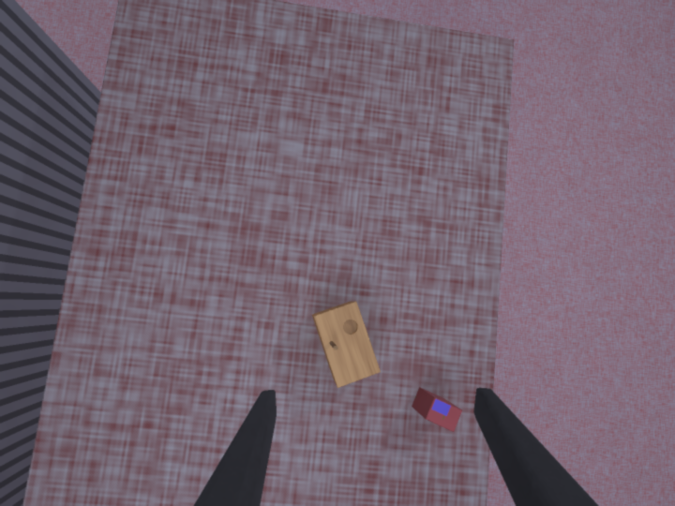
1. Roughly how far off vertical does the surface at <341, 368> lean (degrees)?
90
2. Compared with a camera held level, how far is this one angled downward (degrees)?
81
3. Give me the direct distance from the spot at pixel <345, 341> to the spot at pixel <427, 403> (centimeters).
11
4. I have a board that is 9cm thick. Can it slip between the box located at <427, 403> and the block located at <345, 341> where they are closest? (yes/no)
No.
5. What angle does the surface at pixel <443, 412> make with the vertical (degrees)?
90
